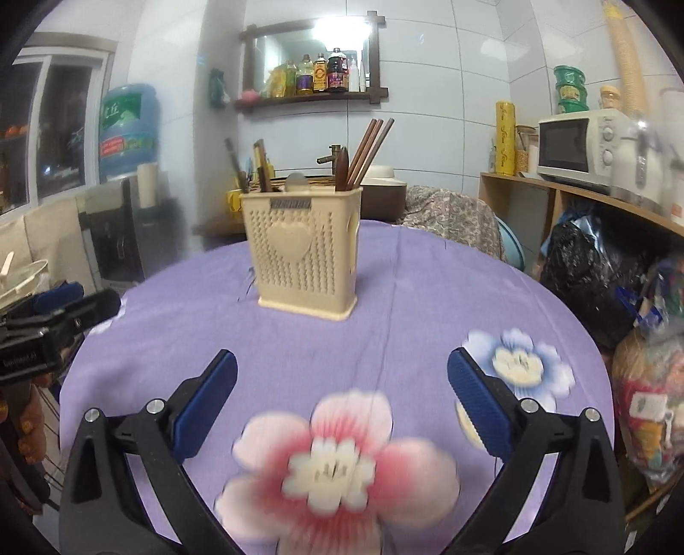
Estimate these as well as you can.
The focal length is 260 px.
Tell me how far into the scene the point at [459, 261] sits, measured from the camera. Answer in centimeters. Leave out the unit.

48.5

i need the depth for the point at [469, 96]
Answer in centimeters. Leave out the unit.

99.7

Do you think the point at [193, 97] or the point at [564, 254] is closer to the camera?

point at [564, 254]

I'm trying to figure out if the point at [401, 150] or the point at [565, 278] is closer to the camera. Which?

point at [565, 278]

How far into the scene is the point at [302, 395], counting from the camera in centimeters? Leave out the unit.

21.3

